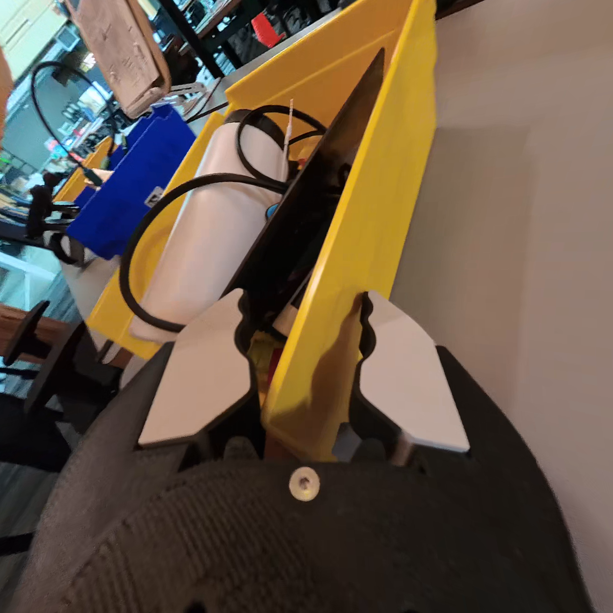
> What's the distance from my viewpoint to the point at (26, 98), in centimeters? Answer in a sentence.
Looking through the camera, the point at (26, 98) is about 413.1 cm away.
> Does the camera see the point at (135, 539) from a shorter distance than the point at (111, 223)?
yes
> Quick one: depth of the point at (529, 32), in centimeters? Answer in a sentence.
The camera sees the point at (529, 32) at a depth of 22.3 cm.
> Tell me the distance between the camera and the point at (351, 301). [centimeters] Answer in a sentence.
In this image, the depth of the point at (351, 301) is roughly 13.1 cm.
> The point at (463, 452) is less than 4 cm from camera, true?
no
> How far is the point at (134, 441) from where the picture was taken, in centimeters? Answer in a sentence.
Relative to the camera, the point at (134, 441) sits at a depth of 6.1 cm.
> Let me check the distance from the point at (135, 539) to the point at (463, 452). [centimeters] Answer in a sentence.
The real-world distance between the point at (135, 539) and the point at (463, 452) is approximately 6.8 cm.
